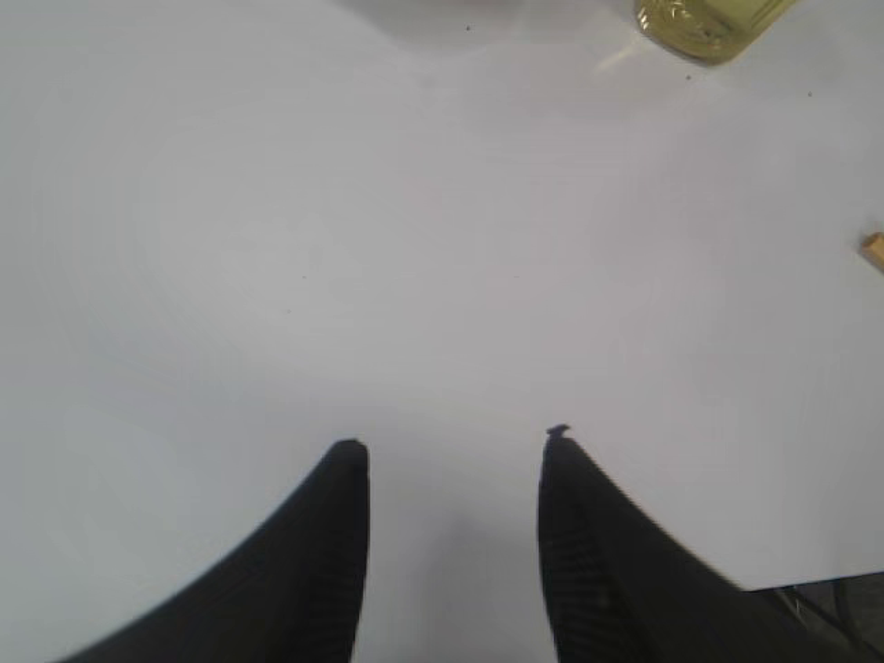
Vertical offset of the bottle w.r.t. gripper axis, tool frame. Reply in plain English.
Should be 7.9 cm up.
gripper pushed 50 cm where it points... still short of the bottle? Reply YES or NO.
NO.
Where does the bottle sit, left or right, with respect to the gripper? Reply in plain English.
right
